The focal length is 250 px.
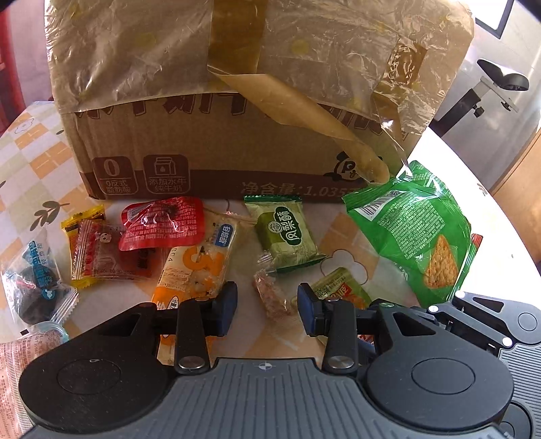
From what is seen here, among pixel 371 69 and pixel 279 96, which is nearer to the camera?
pixel 279 96

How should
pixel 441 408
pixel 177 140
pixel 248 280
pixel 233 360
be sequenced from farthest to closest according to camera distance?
pixel 248 280
pixel 177 140
pixel 233 360
pixel 441 408

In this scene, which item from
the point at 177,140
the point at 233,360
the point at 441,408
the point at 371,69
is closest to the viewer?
the point at 441,408

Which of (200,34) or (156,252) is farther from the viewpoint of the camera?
(156,252)

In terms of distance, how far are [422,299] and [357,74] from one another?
0.176m

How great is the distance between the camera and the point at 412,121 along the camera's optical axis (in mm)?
165

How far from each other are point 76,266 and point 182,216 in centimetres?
8.9

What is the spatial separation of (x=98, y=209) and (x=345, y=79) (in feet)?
0.696

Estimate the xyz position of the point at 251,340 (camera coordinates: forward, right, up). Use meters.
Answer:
(0.154, -0.009, -0.073)

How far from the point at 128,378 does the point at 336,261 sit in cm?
18.2

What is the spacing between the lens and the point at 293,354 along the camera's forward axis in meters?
0.153

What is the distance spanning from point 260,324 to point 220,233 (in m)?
0.067

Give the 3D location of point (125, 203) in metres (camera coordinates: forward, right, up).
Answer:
(0.197, -0.122, 0.022)

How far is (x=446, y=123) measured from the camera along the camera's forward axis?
2.594 ft

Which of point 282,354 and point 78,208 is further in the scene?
point 78,208

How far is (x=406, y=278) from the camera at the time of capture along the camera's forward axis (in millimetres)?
197

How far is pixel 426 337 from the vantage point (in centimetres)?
6.4

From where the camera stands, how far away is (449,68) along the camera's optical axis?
0.123 metres

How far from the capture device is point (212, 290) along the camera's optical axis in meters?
0.141

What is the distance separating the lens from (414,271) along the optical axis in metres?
0.173

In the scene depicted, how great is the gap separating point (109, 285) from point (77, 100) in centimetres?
13.0

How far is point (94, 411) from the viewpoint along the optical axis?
0.114 ft

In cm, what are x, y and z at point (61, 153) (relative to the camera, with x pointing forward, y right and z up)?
(22.1, -24.7, 9.1)
